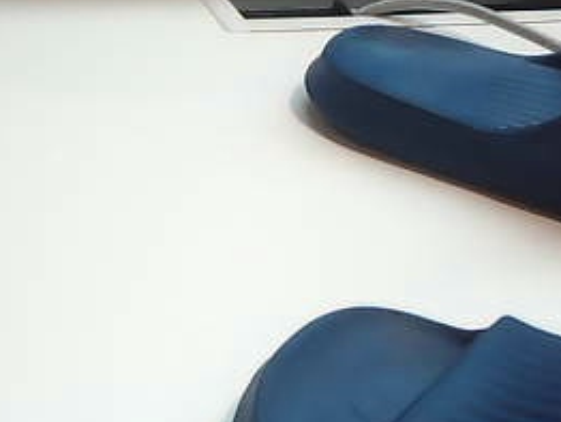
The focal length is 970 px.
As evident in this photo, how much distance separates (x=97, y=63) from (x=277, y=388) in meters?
0.269

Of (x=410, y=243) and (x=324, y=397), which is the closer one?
(x=324, y=397)

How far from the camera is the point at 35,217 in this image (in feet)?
1.203

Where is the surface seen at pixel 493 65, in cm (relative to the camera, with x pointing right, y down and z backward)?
(10.0, -6.8, -46.4)

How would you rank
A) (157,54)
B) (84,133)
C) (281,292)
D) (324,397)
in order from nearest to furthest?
(324,397), (281,292), (84,133), (157,54)

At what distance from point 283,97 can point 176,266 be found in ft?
0.505

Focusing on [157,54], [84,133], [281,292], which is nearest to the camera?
[281,292]

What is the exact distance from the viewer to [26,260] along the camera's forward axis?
0.344 meters

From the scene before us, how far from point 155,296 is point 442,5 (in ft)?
1.122

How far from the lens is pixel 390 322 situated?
29.6 cm

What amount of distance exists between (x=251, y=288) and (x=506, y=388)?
0.131 meters

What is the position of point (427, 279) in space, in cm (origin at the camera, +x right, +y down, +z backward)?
(5.5, 2.6, -36.5)

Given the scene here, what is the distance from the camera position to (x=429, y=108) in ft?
1.391

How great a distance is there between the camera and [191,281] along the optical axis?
1.132ft

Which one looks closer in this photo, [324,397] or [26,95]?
[324,397]

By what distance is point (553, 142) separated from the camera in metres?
0.401

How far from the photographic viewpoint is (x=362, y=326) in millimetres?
292

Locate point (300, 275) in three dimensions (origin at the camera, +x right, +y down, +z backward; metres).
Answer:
(0.008, 0.024, -0.357)

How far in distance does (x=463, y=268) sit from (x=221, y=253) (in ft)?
0.305

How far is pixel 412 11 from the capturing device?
1.974 feet

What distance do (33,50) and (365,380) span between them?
0.288 m

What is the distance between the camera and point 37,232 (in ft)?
1.177

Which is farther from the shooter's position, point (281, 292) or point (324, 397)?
point (281, 292)
